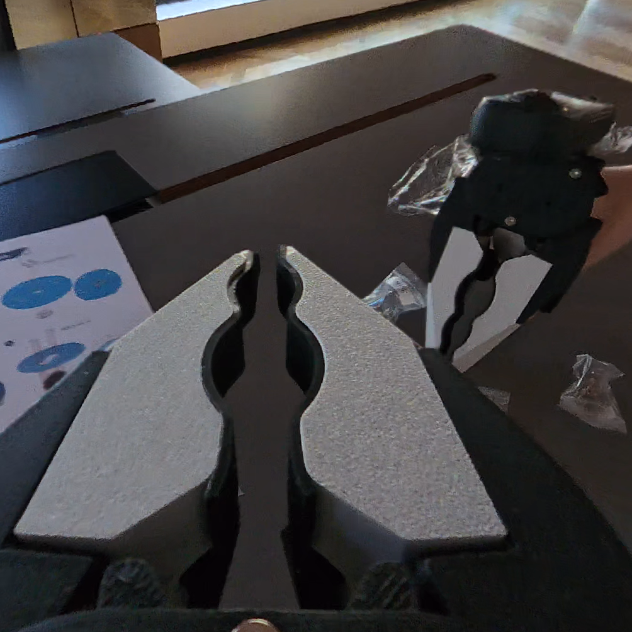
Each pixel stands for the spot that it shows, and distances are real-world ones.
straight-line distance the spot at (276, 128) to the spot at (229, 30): 352.6 cm
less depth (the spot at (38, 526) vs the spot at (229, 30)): the spot at (38, 526)
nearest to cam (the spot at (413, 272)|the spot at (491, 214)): the spot at (491, 214)
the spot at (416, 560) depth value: 6.5 cm
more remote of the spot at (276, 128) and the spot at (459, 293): the spot at (276, 128)
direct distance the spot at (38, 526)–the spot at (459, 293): 31.5 cm
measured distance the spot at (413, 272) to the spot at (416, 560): 38.0 cm
